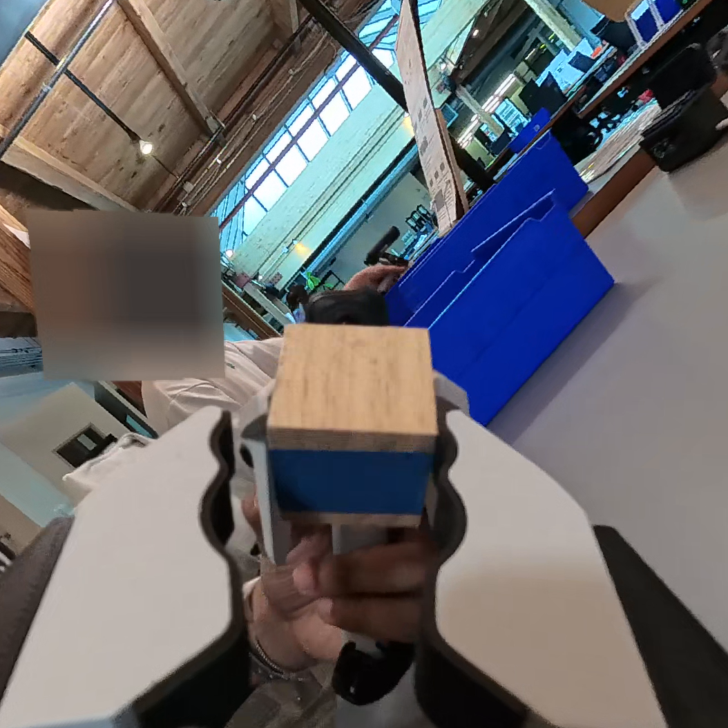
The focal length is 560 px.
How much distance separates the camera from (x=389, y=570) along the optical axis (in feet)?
0.70

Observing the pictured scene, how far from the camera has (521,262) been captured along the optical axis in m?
0.52

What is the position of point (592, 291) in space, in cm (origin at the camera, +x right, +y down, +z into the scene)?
(20.6, -5.9, 53.5)

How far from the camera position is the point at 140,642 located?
2.58 inches

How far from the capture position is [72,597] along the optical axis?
7.2 centimetres

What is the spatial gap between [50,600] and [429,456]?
0.08 metres

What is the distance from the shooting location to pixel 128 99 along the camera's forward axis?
494.4cm

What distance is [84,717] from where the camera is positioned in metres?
0.06

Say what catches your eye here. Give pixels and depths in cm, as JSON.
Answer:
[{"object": "blue-striped light wooden cube", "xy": [351, 420], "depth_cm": 12.6}]

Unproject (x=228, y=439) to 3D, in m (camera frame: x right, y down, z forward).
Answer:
(-0.030, 0.017, 0.118)

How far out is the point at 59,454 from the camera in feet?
15.09

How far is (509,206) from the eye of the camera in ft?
2.82
